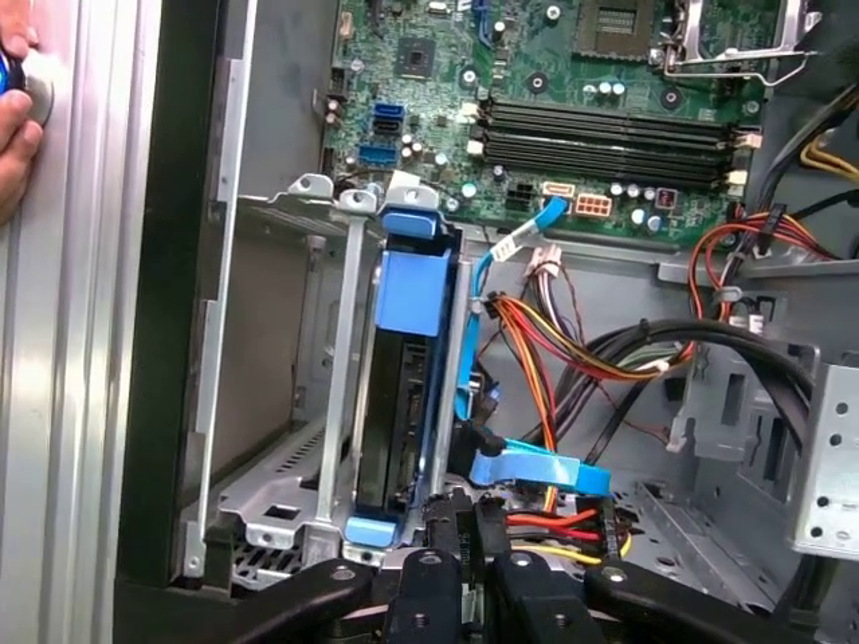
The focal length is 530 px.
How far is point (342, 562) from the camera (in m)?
0.111
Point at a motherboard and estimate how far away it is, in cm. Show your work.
Position in the image: (514, 103)
Endpoints: (326, 124), (759, 124)
Size in pixels = 759 - 326 = 433 px
Actual size ≈ 24.7 cm
Distance = focal length × actual size / size in pixels = 530 × 24.7 / 433 = 30.2 cm
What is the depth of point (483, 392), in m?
0.322
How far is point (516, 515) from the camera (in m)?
0.171
